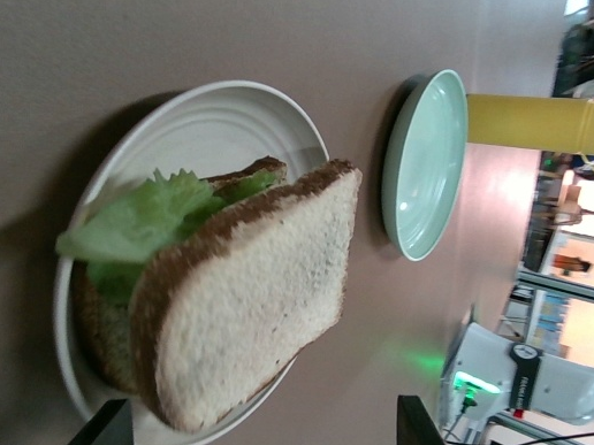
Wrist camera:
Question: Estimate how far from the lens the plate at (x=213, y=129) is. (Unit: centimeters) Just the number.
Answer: 23.9

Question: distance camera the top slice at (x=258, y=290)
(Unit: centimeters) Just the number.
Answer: 19.5

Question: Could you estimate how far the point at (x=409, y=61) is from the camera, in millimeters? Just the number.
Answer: 436

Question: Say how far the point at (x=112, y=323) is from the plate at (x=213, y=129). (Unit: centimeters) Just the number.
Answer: 11.1

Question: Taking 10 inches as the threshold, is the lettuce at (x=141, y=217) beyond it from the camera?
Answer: no

